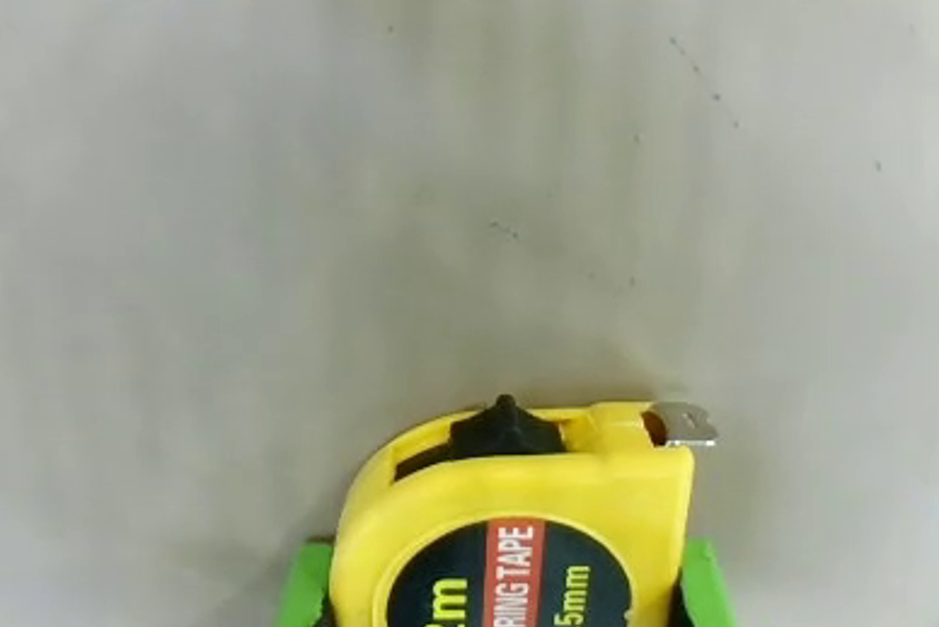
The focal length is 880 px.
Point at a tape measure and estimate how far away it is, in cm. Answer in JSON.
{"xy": [507, 550], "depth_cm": 11.9}
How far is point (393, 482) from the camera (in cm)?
11.9
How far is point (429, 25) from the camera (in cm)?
11.9
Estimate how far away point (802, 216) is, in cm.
13.4
